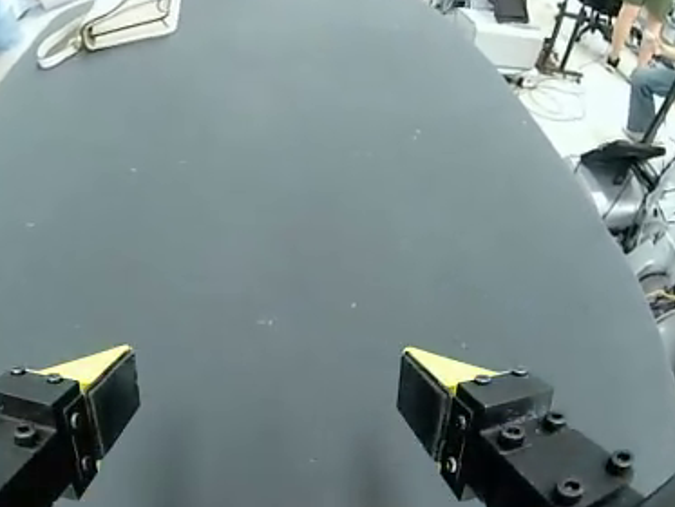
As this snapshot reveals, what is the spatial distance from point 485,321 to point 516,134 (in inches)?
8.24

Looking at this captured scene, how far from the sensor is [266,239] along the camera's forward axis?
0.26m

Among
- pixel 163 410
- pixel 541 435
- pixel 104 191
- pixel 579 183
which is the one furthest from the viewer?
pixel 579 183

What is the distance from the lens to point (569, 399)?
0.693 ft

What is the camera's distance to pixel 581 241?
0.28 meters

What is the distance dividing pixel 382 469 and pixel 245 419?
3.22 inches

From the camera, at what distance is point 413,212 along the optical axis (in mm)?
282

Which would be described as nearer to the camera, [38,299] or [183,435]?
[183,435]

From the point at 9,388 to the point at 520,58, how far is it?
2086 millimetres

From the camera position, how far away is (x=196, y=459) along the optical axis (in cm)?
17.9

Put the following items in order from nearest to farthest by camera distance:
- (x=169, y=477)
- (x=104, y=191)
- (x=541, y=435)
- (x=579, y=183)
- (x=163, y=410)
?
(x=541, y=435) < (x=169, y=477) < (x=163, y=410) < (x=104, y=191) < (x=579, y=183)

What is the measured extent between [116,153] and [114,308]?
0.16 metres

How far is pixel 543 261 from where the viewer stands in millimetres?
267

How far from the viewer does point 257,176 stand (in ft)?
0.95

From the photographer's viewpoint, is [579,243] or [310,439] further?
[579,243]

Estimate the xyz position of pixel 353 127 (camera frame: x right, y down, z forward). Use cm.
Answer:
(1.7, -11.1, 32.9)

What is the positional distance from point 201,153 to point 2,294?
20.8 cm

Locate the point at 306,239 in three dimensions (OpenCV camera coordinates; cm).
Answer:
(-2.1, -0.9, 26.2)

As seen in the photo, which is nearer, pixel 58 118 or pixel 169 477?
pixel 169 477

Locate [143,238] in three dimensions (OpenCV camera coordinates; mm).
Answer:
(-139, -10, 252)

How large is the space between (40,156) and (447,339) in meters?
0.40

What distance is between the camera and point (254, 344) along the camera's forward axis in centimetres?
22.0

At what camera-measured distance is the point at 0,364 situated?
18.3 cm
